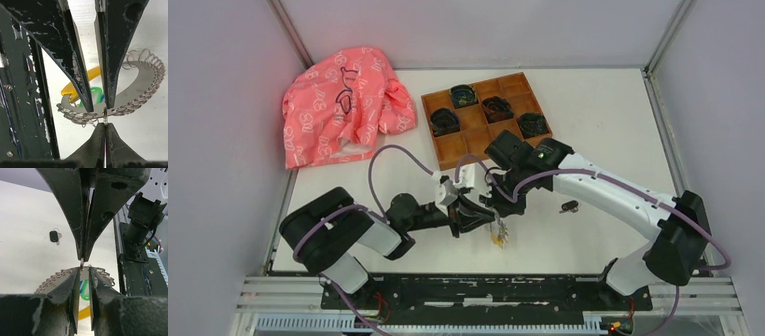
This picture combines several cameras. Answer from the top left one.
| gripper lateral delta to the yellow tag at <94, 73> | left by 1.6 cm |
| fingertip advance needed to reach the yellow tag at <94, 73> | 11.3 cm |
